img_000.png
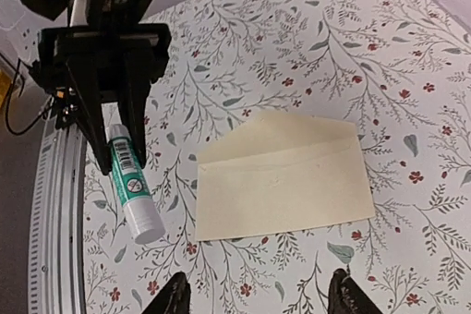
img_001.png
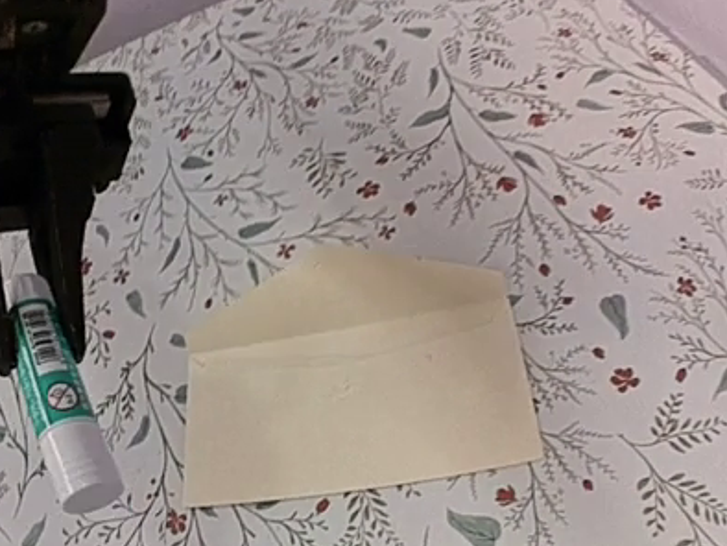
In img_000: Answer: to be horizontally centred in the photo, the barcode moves right.
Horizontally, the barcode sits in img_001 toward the left.
